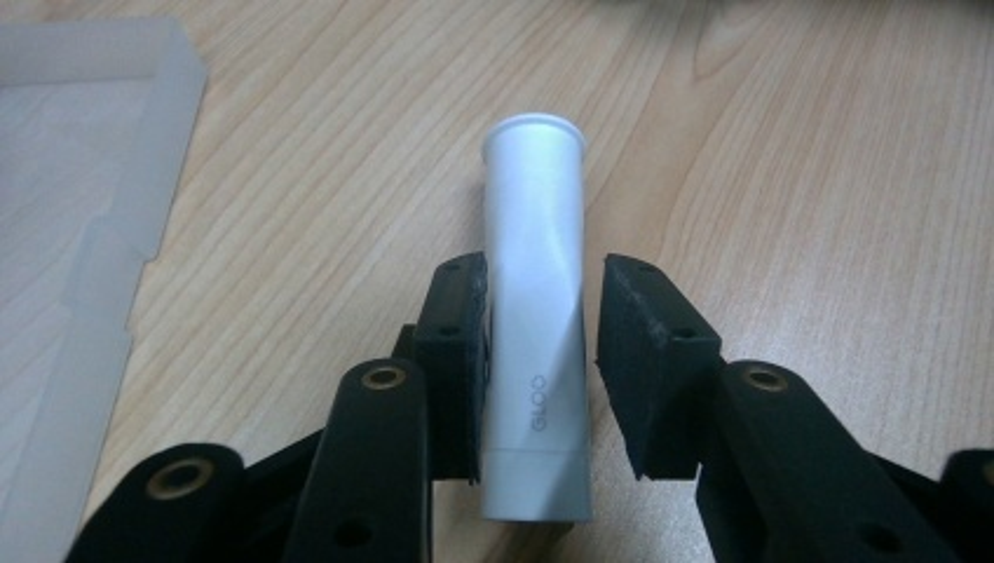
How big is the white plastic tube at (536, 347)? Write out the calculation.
Physical size: about 7.4 cm
Edges: (536, 116), (536, 519)
Size in the image = 519 - 116 = 403 px
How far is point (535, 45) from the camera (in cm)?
16.9
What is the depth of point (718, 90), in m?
0.159
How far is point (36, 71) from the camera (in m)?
0.161
